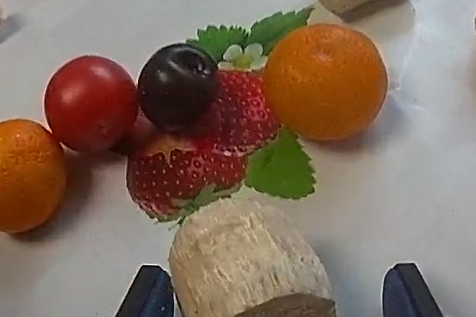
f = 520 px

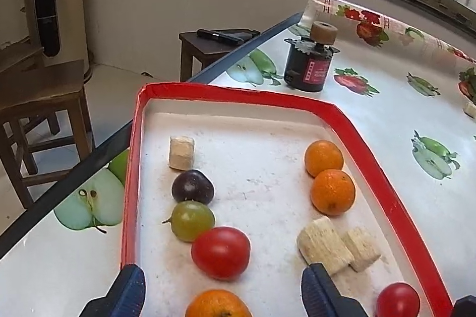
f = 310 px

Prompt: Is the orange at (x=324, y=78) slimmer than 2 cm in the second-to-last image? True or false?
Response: False.

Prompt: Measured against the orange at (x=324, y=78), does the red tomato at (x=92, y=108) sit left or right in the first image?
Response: left

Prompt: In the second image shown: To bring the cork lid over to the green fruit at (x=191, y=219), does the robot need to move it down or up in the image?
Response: down

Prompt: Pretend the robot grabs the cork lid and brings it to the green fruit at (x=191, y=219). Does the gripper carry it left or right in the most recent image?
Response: left

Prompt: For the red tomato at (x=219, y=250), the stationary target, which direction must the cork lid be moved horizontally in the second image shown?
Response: left

